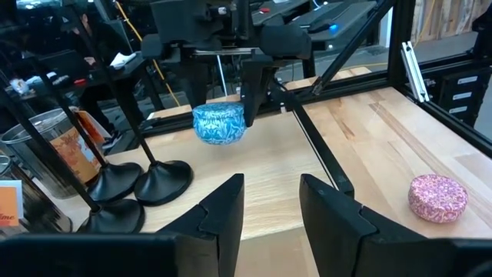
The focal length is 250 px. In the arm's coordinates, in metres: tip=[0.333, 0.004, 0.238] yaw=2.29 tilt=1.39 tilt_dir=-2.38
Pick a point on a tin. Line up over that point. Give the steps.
Tin: at (219, 122)
Where the gripper would land: below the image
Offset right in the image ≈ -0.053 m
Offset up in the image ≈ 0.167 m
Image right, in the arm's axes = (cos(yaw), sin(yaw)) = (cos(2.29), sin(2.29)) = (-0.659, 0.752)
Image up, in the arm's axes = (-sin(yaw), cos(yaw)) = (-0.752, -0.659)
Move = offset right * image right + offset up * image up = -0.053 * (-0.659, 0.752) + 0.167 * (-0.752, -0.659) = (-0.091, -0.150) m
New position = tip + move = (0.333, 0.004) + (-0.091, -0.150) = (0.242, -0.146) m
Distance to move = sqrt((-0.091)^2 + (-0.150)^2) = 0.175 m
Lined up before moving (within 0.02 m)? 0.175 >= 0.02, so no
